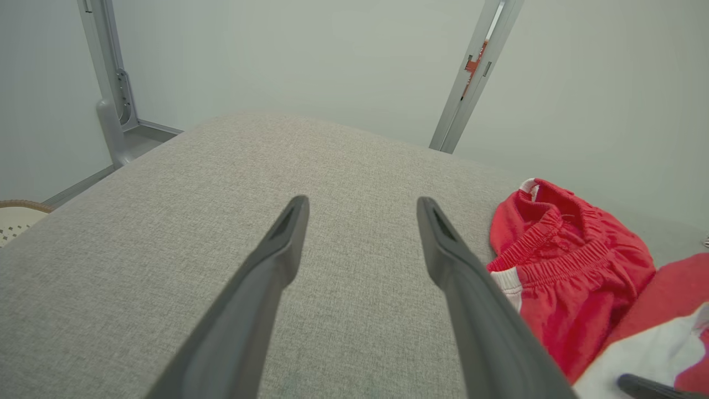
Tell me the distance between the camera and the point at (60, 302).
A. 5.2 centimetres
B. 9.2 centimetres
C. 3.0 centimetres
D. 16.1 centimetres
D.
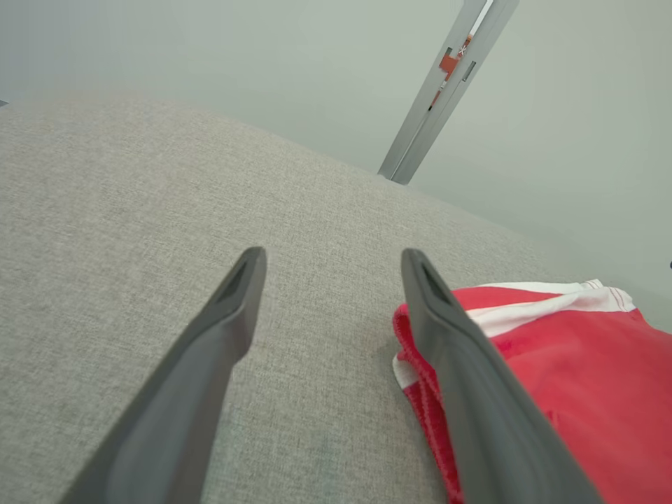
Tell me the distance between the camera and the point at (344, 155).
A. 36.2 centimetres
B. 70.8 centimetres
B.
